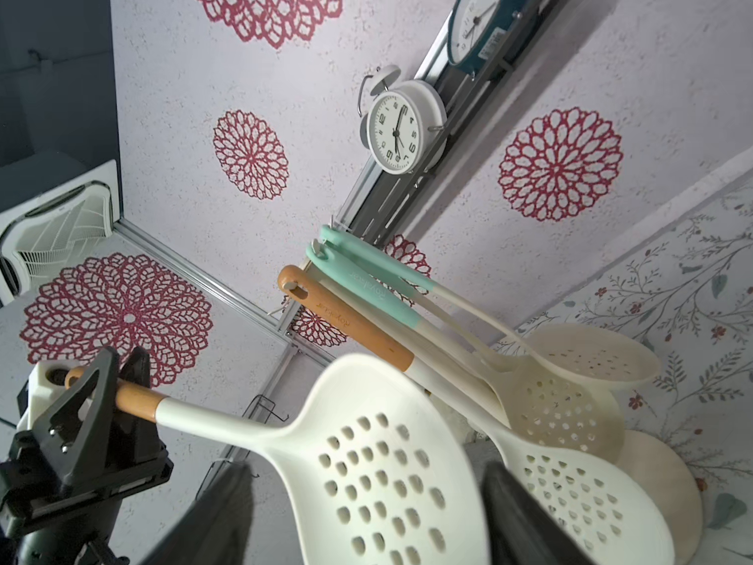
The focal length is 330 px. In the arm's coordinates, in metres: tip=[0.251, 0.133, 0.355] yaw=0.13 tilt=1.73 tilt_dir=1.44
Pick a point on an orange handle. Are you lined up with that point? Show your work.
Orange handle: at (347, 322)
Where the gripper would land if lowered straight down: below the image
Offset right in the image ≈ -0.008 m
Offset up in the image ≈ 0.172 m
Image right, in the arm's axes = (cos(yaw), sin(yaw)) = (cos(0.13), sin(0.13)) = (0.992, 0.130)
Image up, in the arm's axes = (-sin(yaw), cos(yaw)) = (-0.130, 0.992)
Move = offset right × image right + offset up × image up = -0.008 × (0.992, 0.130) + 0.172 × (-0.130, 0.992) = (-0.030, 0.170) m
New position = tip + move = (0.251, 0.133) + (-0.030, 0.170) = (0.221, 0.303) m
Length of the move = √((-0.030)² + 0.170²) = 0.173 m
Lined up (within 0.02 m)? 0.173 ≥ 0.02, so no
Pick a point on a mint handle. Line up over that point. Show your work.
Mint handle: at (370, 289)
Where the gripper would land if lowered straight down: below the image
Offset right in the image ≈ 0.021 m
Offset up in the image ≈ 0.192 m
Image right, in the arm's axes = (cos(yaw), sin(yaw)) = (cos(0.13), sin(0.13)) = (0.992, 0.130)
Image up, in the arm's axes = (-sin(yaw), cos(yaw)) = (-0.130, 0.992)
Move = offset right × image right + offset up × image up = 0.021 × (0.992, 0.130) + 0.192 × (-0.130, 0.992) = (-0.004, 0.193) m
New position = tip + move = (0.251, 0.133) + (-0.004, 0.193) = (0.247, 0.326) m
Length of the move = √((-0.004)² + 0.193²) = 0.193 m
Lined up before the move (within 0.02 m)? 0.193 ≥ 0.02, so no
